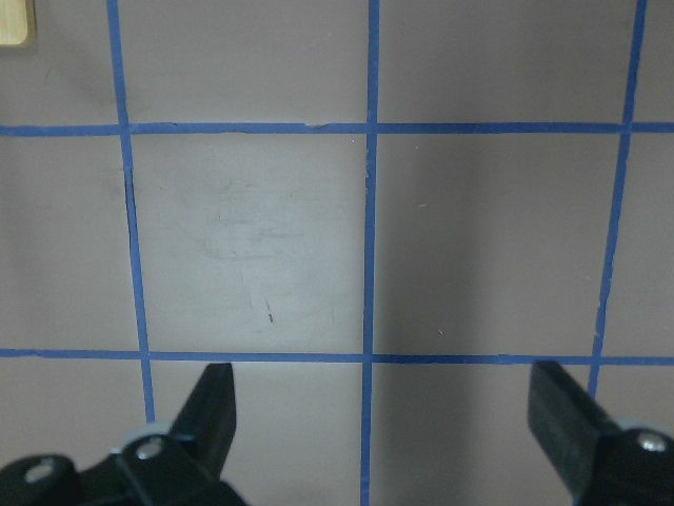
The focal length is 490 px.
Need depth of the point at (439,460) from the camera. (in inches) 21.6 in
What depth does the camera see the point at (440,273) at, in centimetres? 49.9 cm
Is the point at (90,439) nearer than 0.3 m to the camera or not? no
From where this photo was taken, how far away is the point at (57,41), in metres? 0.457 m
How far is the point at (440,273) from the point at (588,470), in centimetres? 39.6 cm
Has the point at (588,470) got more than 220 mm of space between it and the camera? no
